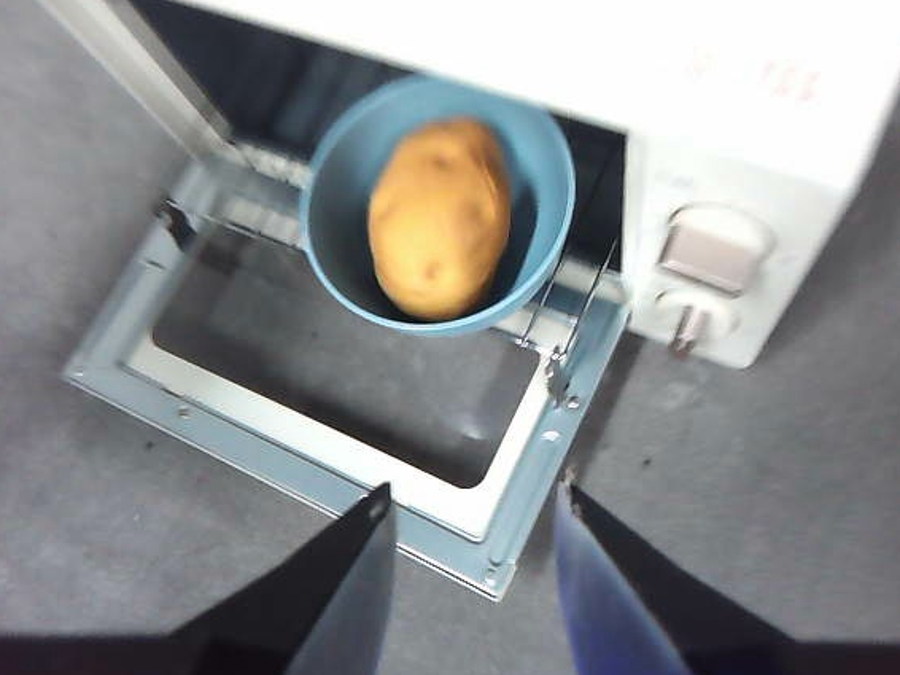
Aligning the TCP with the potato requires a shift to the left.
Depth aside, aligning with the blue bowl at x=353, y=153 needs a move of 0.056m to the left and 0.043m up.
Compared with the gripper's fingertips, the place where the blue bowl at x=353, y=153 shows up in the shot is higher.
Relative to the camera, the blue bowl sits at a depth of 0.328m.
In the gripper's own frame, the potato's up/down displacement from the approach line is 0.028m up.
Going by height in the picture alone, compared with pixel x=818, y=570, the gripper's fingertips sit higher.
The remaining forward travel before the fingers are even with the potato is 0.190m.
